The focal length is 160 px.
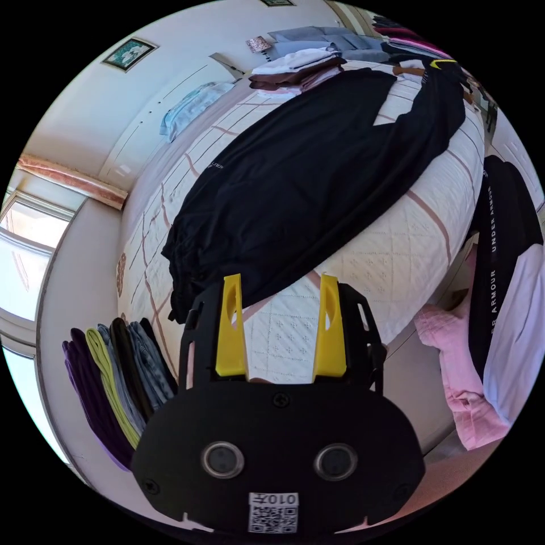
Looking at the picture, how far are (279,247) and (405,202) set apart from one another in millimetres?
185

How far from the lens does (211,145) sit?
1.387ft

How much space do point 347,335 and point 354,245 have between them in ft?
0.450

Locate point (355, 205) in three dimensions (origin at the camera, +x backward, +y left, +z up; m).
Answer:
(-0.177, -0.103, 0.093)

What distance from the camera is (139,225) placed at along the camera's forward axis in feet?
1.972

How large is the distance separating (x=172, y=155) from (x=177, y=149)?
0.179ft

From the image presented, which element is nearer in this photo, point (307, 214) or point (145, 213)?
point (307, 214)

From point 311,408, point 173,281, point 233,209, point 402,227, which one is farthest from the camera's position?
point 173,281

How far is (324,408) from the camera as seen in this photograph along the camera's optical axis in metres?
0.043

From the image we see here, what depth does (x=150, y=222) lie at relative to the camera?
0.509 meters

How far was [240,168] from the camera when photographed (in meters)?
0.286

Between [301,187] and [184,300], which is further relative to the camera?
[184,300]

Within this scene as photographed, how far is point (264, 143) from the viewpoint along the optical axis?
10.72 inches

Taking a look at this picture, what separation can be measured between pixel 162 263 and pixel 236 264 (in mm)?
304

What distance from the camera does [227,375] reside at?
60mm

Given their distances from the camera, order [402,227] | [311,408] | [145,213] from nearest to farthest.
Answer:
[311,408]
[402,227]
[145,213]

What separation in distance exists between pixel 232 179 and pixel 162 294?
335 millimetres

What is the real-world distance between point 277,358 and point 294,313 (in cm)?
6.7

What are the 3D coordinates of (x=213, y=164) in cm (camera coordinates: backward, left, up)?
(-32.5, 15.5, 28.5)

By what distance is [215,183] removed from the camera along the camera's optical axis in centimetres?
31.1

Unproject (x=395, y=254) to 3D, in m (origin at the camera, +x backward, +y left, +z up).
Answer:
(-0.159, -0.145, 0.029)

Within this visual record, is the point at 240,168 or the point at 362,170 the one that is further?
the point at 240,168

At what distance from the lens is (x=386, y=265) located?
0.531ft
